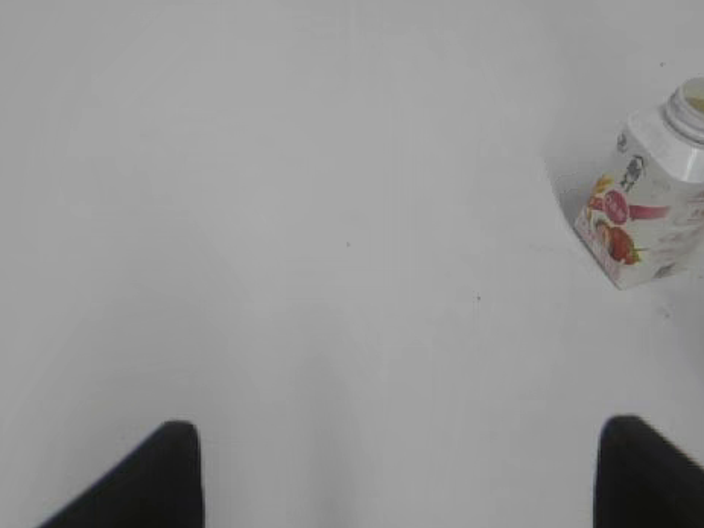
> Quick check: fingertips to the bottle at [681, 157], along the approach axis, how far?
Still 0.237 m.
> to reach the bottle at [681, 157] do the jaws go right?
Yes
